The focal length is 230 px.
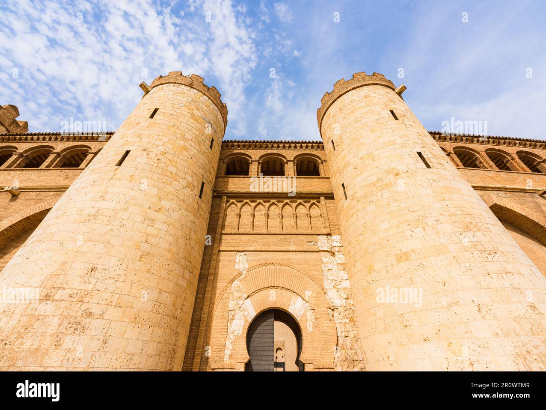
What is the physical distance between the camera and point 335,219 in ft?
29.2

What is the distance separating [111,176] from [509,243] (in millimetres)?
10201

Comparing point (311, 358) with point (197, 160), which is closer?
point (311, 358)

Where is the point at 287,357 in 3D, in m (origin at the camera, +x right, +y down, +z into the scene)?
(1.15, 12.40, 18.86)

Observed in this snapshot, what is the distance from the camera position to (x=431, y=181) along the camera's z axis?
6416mm

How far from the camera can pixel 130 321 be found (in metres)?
4.71

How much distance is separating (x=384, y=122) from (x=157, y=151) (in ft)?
25.3

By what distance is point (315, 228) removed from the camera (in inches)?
343

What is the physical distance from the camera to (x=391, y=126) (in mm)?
7979

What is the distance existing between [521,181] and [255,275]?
13.0 metres

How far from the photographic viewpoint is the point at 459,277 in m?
4.82

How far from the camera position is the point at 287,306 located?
6.78 m

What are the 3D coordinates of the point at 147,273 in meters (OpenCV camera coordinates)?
(-2.88, 1.57, 5.34)

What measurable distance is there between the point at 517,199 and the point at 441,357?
9.79 meters

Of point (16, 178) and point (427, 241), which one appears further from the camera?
point (16, 178)

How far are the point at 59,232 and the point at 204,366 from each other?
4.72m

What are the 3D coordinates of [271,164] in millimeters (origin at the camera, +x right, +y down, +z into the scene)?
(-107, -2112, 12062)

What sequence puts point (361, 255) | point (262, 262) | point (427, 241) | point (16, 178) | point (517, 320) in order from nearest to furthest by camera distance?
point (517, 320)
point (427, 241)
point (361, 255)
point (262, 262)
point (16, 178)

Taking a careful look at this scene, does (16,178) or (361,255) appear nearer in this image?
(361,255)

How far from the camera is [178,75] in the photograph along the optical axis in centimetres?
1019

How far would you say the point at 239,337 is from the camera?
6.30 metres
